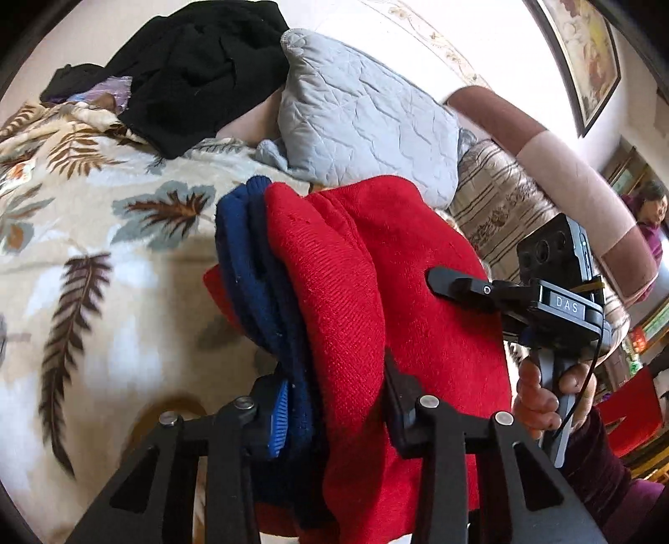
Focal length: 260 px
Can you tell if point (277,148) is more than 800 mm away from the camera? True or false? False.
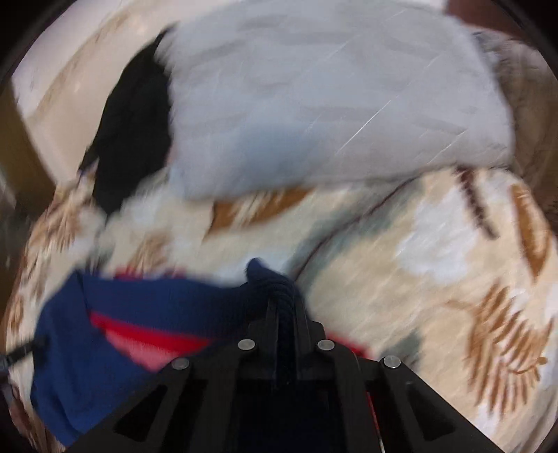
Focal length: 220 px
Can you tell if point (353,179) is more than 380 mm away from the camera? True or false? False.
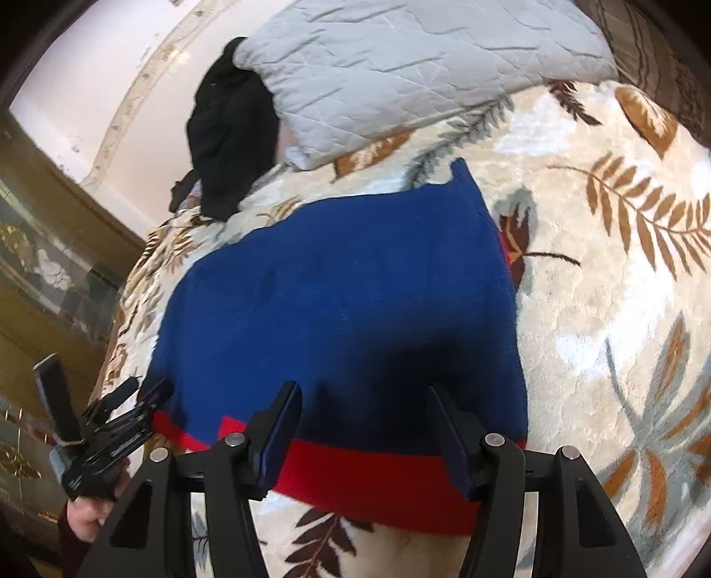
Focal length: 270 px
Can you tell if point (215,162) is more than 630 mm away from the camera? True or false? False.
